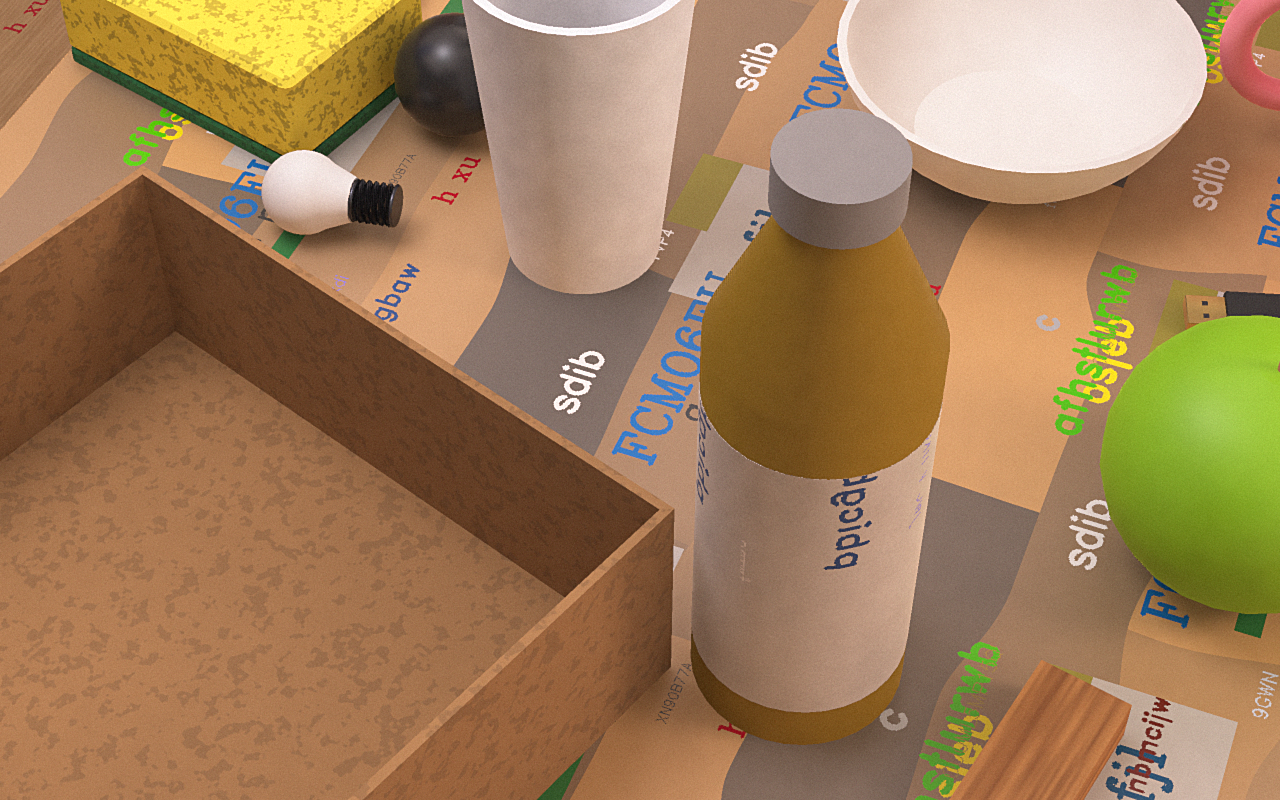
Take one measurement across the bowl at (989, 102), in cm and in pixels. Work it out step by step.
True size ≈ 10.5 cm
Opposite edges: (855, 102), (1197, 102)
Apparent size = 1197 - 855 = 342 px
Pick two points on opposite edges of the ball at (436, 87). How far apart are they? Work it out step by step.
True size ≈ 3.7 cm
Opposite edges: (424, 21), (445, 135)
Apparent size = √((445 - 424)² + (135 - 21)²) = 116 px
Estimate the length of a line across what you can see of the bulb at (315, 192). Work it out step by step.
True size ≈ 4.3 cm
Opposite edges: (261, 192), (402, 192)
Apparent size = 402 - 261 = 141 px
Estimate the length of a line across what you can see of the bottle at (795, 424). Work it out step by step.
True size ≈ 5.5 cm
Opposite edges: (698, 420), (937, 432)
Apparent size = √((937 - 698)² + (432 - 420)²) = 239 px
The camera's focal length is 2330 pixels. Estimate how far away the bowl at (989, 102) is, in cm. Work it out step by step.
Depth = focal length × true size / apparent size = 2330 × 10.5 / 342 = 71.5 cm
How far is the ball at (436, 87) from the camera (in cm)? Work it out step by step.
Depth = focal length × true size / apparent size = 2330 × 3.7 / 116 = 74.3 cm
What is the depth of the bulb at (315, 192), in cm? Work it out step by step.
Depth = focal length × true size / apparent size = 2330 × 4.3 / 141 = 71.1 cm
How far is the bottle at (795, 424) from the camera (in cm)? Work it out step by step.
Depth = focal length × true size / apparent size = 2330 × 5.5 / 239 = 53.6 cm
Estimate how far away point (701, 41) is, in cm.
79.6
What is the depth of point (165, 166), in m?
0.753
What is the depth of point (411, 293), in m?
0.715
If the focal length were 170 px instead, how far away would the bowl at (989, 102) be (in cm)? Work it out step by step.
Depth = focal length × true size / apparent size = 170 × 10.5 / 342 = 5.2 cm
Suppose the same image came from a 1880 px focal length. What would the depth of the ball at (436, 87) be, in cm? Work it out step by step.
Depth = focal length × true size / apparent size = 1880 × 3.7 / 116 = 60.0 cm
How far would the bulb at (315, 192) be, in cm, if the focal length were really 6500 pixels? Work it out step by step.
Depth = focal length × true size / apparent size = 6500 × 4.3 / 141 = 198.2 cm
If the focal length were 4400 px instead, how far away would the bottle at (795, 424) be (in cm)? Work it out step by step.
Depth = focal length × true size / apparent size = 4400 × 5.5 / 239 = 101.3 cm
